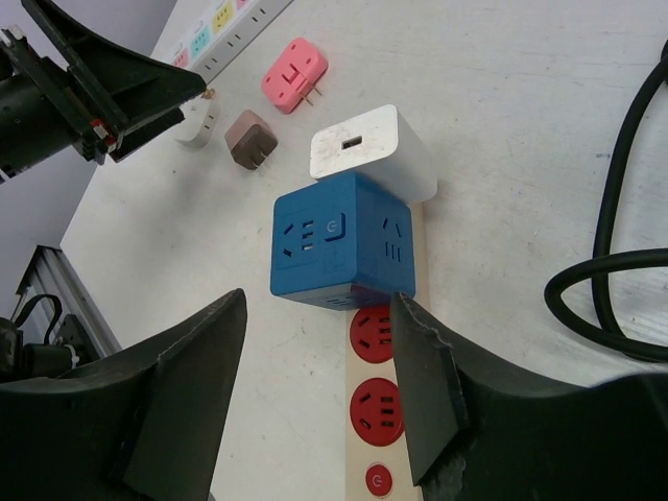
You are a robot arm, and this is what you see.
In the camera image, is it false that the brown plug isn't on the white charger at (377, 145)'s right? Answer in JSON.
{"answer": "no"}
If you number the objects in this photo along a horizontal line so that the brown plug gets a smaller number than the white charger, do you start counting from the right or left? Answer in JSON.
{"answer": "left"}
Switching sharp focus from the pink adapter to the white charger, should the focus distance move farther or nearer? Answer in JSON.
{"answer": "nearer"}
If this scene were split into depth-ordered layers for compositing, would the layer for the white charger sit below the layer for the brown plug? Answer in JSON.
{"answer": "no"}
